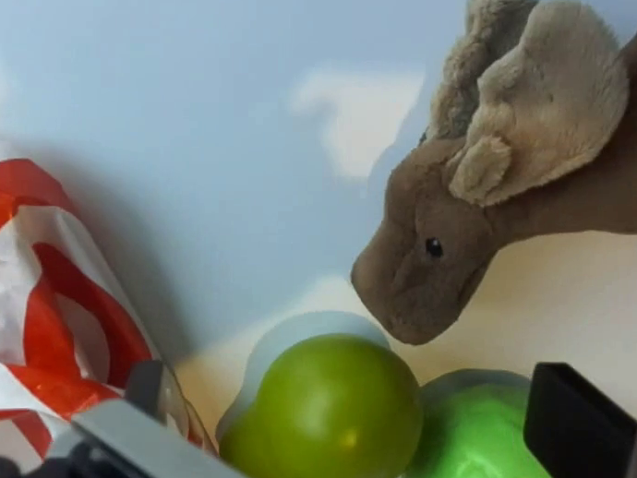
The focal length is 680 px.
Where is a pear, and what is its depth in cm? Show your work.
Position in the image: (323, 437)
Opposite edges: (264, 377), (404, 468)
Span in the image = sqrt((404 - 264)^2 + (468 - 377)^2) = 167 px
True span ≈ 6.1 cm
Distance from the camera = focal length * true span / span in the image = 680 * 6.1 / 167 = 24.8 cm
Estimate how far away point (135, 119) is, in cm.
24.1
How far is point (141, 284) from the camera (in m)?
0.272
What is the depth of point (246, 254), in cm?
26.5
